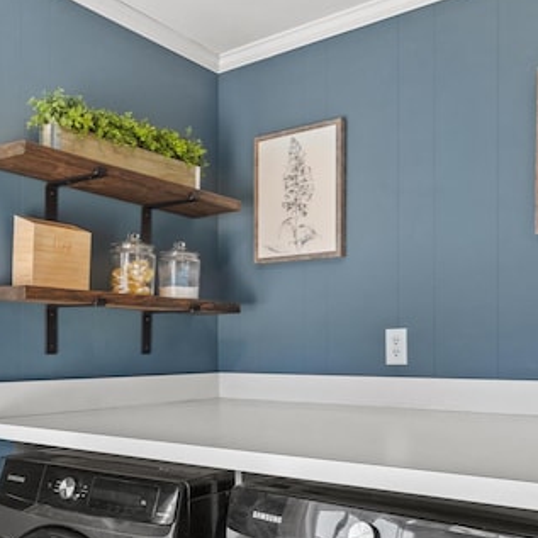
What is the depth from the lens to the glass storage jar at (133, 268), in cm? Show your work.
Opposite edges: (133, 233), (133, 295)
Actual size parallel to the image plane ≈ 19.5 cm
Size in pixels = 295 - 233 = 62 px
Focal length ≈ 710 px
Distance from the camera = focal length · actual size / size in pixels = 710 · 19.5 / 62 = 223.3 cm
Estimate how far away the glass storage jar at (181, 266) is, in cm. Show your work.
Opposite edges: (179, 240), (179, 299)
Actual size parallel to the image plane ≈ 19.4 cm
Size in pixels = 299 - 240 = 59 px
Distance from the camera = focal length · actual size / size in pixels = 710 · 19.4 / 59 = 233.5 cm
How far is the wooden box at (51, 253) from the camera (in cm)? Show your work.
Opposite edges: (11, 253), (91, 253)
Actual size parallel to the image plane ≈ 21.8 cm
Size in pixels = 91 - 11 = 80 px
Distance from the camera = focal length · actual size / size in pixels = 710 · 21.8 / 80 = 193.5 cm
